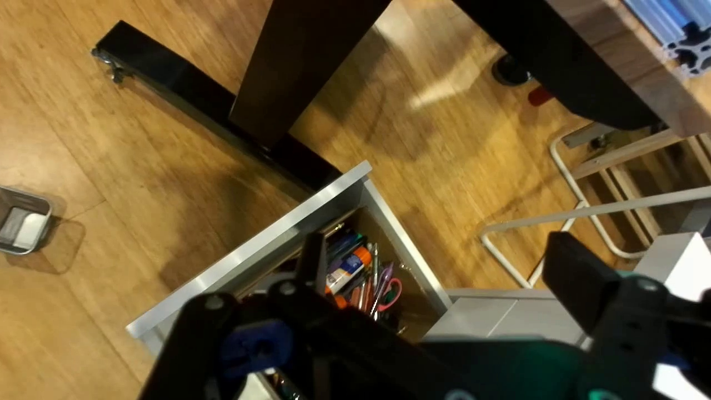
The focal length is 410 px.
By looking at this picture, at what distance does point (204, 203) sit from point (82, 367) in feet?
1.213

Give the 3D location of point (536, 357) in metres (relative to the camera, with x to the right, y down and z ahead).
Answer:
(0.039, 0.034, 0.091)

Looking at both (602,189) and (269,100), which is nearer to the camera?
(269,100)

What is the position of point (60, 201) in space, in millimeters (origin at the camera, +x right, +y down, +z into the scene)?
(-566, -2, 775)

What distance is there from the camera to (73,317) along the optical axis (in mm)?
748

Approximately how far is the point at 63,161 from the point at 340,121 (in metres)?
0.612

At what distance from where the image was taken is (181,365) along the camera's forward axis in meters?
0.087

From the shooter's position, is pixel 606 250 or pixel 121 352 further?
pixel 606 250

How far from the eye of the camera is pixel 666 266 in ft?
1.111

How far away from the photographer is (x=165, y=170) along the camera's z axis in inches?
33.97

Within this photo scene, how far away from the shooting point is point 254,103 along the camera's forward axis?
657mm

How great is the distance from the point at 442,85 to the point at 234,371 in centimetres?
125.4

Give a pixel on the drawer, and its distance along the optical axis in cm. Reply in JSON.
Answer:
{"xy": [249, 249], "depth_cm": 46.3}

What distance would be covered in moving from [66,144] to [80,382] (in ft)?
1.467

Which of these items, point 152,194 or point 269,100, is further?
point 152,194

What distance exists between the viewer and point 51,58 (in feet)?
2.673

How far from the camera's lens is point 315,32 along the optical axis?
441 mm

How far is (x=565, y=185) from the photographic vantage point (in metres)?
1.385
